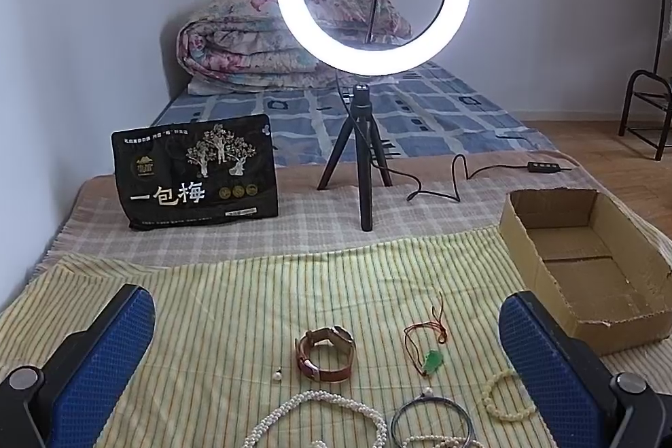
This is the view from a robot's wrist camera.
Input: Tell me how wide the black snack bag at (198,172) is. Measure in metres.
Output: 0.147 metres.
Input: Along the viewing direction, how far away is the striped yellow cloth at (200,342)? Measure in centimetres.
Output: 39.1 centimetres.
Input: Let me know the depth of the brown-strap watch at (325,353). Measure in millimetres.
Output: 386 millimetres.
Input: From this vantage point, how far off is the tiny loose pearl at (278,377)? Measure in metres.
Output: 0.355 metres.
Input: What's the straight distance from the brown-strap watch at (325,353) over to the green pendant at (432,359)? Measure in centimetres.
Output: 10.4 centimetres.
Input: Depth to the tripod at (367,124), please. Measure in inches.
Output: 23.5 inches.
